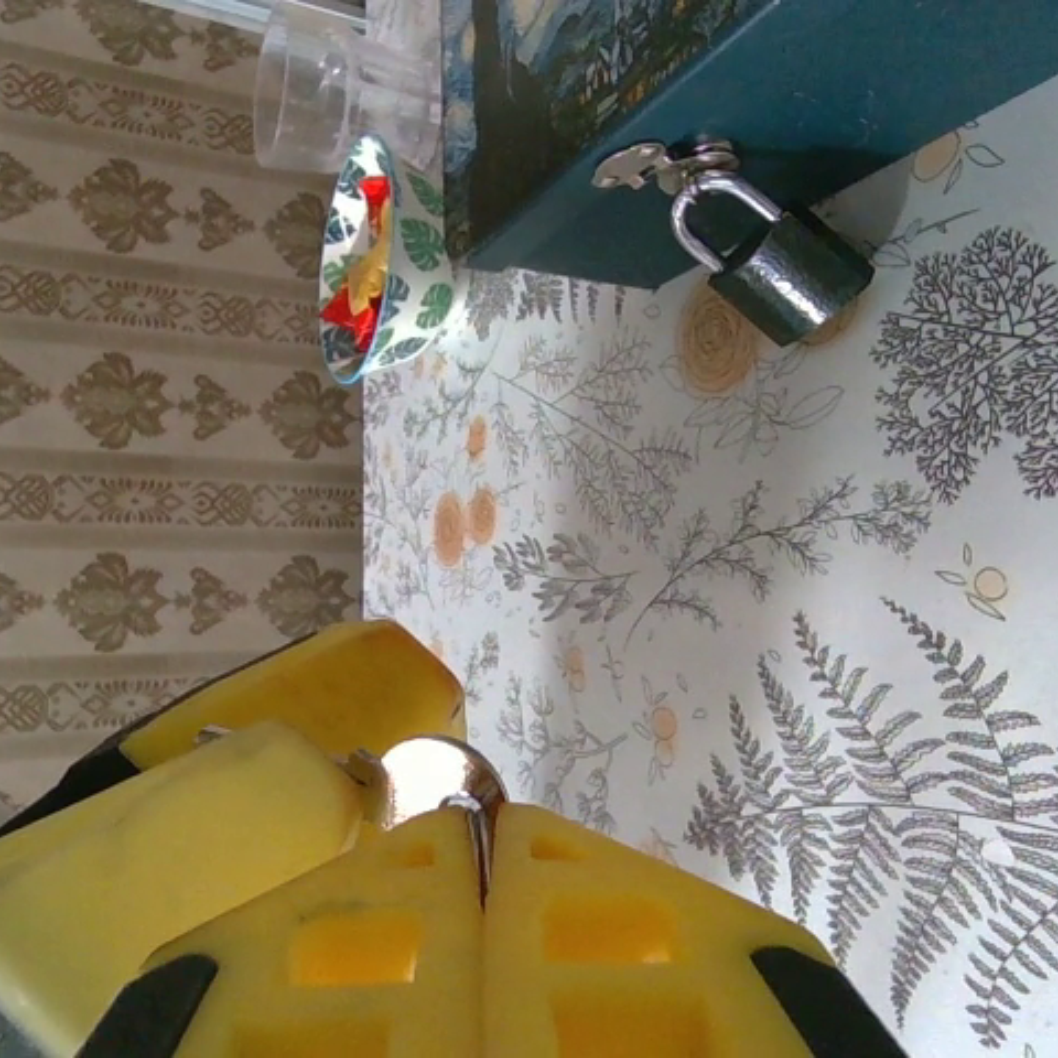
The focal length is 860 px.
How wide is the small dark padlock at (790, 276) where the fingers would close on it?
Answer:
Just about 2.8 cm.
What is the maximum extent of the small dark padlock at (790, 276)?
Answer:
close to 4.9 cm
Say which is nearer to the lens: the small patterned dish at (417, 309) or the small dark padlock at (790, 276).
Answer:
The small dark padlock, it seems.
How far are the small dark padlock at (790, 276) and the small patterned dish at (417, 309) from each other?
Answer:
I'd say 22.4 cm.
